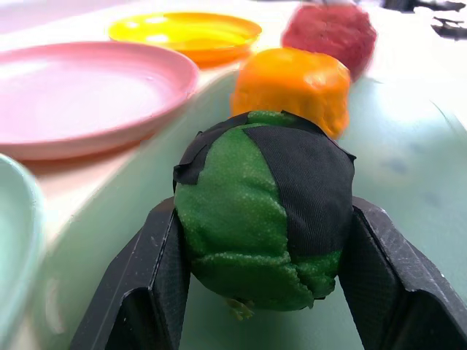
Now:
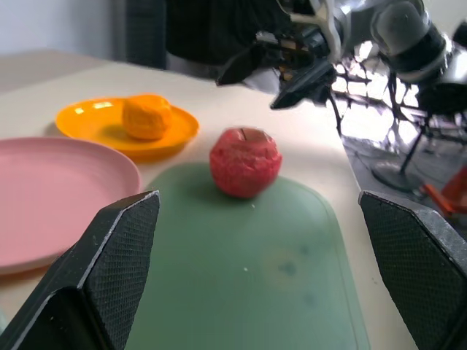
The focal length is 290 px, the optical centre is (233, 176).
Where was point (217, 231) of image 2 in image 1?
hidden
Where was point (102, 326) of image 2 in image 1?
on the gripper
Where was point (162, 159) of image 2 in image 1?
[223, 64]
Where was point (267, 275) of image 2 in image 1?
[366, 172]
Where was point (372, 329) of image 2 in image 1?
out of view
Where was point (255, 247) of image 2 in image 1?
[345, 143]
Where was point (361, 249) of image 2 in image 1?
out of view
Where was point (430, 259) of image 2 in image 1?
on the gripper
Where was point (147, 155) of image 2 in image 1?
[205, 59]
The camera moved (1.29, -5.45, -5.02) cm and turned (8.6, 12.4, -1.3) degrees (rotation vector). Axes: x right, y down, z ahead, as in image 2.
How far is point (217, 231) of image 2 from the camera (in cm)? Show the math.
In image 1: hidden, so can't triangulate
Depth ≈ 26.7 cm
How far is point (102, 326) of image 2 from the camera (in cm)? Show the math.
In image 1: it moves with the camera, so can't triangulate
Depth ≈ 6.0 cm
